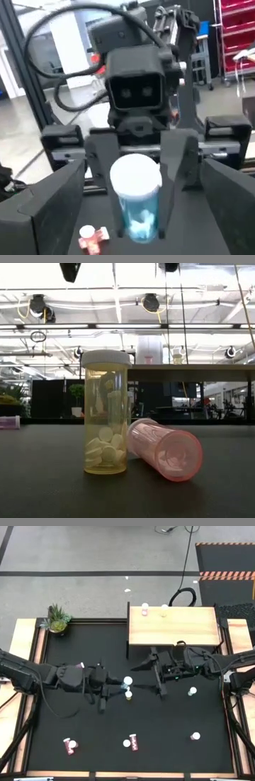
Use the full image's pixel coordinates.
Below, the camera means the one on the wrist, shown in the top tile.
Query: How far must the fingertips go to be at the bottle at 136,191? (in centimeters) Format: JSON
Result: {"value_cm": 1.6}
